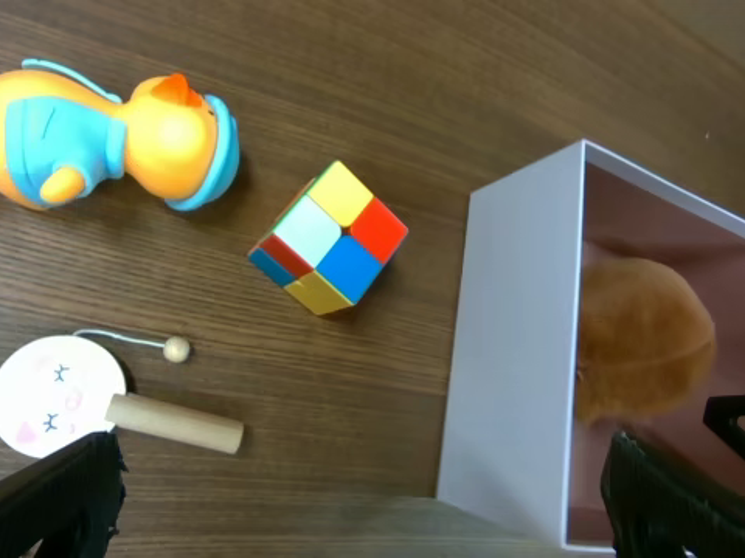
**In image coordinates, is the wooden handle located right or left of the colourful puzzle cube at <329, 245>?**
left

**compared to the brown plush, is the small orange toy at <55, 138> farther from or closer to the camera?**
closer

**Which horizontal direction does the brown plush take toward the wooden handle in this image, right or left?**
left

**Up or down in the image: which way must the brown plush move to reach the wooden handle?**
down

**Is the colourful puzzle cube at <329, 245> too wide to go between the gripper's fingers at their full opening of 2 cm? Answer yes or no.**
Yes.

